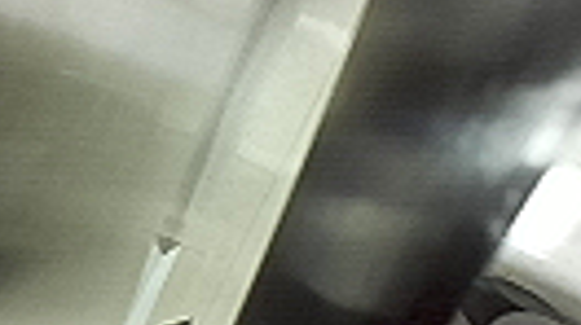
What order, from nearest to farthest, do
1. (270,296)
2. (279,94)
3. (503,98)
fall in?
(503,98) → (270,296) → (279,94)

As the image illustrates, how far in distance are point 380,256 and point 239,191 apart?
2.287ft

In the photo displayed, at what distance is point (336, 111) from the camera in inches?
3.65

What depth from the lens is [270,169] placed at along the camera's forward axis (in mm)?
807

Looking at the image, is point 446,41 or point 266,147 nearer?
point 446,41

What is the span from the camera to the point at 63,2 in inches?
5.44

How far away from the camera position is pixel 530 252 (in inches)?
25.61

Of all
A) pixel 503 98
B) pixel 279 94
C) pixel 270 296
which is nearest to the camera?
pixel 503 98

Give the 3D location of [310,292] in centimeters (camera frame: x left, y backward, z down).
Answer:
(-0.5, -10.0, 3.3)

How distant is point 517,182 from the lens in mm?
88

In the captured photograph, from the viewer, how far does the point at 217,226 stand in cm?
73.4

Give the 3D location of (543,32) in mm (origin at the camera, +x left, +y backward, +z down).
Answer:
(-48, -81, -25)

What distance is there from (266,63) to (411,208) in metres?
0.62

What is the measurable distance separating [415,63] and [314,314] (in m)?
0.07

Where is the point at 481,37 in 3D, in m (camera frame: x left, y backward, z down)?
(-0.038, -0.083, -0.025)

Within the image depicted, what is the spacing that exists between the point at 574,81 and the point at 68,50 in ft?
0.51

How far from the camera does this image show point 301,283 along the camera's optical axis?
0.10 metres

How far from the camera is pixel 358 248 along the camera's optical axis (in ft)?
0.32

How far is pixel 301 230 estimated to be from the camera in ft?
0.33

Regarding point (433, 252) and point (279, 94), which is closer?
point (433, 252)

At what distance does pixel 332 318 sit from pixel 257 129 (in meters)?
0.68

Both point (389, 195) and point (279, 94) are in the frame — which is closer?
point (389, 195)

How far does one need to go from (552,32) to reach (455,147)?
2.8 cm
